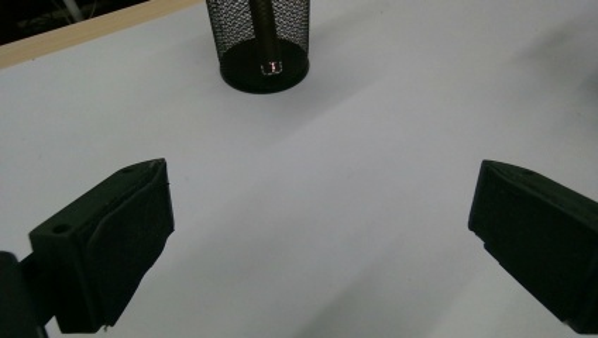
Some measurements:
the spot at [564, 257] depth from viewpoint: 7 centimetres
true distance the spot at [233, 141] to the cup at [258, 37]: 8 centimetres
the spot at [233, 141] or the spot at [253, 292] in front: the spot at [253, 292]
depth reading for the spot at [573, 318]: 6 centimetres
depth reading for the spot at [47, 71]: 28 centimetres
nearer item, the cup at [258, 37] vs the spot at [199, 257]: the spot at [199, 257]
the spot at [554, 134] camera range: 24 centimetres
